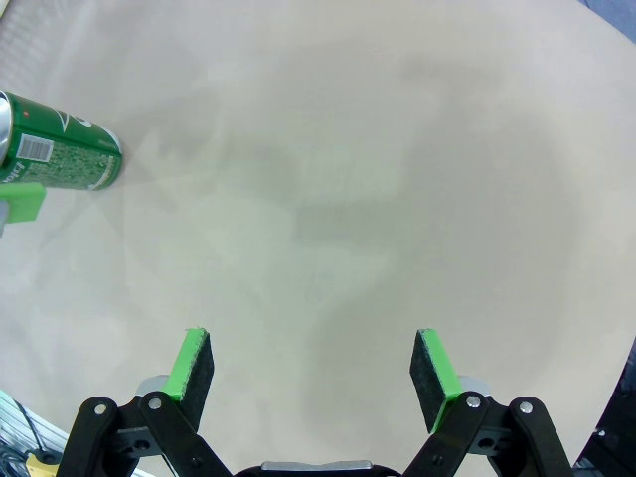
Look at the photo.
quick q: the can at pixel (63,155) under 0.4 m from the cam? yes
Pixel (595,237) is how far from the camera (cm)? 26.3 cm
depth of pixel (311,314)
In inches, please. 10.6 in
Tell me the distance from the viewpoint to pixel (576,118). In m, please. 0.253 m
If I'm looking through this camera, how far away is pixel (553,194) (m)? 0.260 m
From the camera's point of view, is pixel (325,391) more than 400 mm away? no
